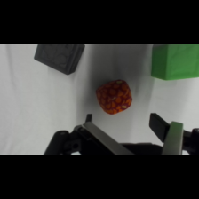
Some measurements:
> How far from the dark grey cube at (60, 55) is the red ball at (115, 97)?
110mm.
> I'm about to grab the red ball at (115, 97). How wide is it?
63mm.
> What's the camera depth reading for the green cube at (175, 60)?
170mm.
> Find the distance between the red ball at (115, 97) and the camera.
188mm.
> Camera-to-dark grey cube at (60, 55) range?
162mm.
